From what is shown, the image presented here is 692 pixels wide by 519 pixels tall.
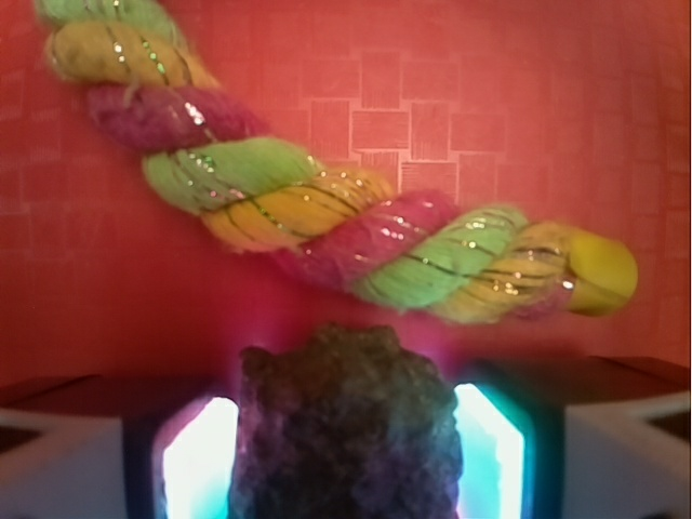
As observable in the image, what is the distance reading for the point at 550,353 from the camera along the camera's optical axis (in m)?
0.062

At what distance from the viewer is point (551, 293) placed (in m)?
0.048

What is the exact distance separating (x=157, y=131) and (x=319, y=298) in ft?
0.113

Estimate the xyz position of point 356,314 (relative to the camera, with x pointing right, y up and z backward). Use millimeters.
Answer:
(5, -8, -60)

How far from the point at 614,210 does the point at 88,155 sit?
93mm

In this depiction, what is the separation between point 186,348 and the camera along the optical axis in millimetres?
61

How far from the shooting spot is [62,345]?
6.1cm

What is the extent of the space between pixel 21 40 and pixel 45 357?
0.059 meters

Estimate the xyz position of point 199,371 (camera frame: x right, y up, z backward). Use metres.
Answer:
(-0.023, -0.019, -0.062)

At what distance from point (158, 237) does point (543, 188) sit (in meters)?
0.067

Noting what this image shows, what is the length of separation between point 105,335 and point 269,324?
0.029m

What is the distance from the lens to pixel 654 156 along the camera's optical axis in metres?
0.060

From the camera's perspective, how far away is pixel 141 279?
2.38 inches

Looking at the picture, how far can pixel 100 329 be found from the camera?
2.40 inches

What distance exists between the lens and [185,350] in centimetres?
6.1

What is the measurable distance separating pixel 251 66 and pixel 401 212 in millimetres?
36

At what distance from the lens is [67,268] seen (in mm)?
60

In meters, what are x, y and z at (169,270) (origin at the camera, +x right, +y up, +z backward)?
(-0.027, -0.001, -0.060)
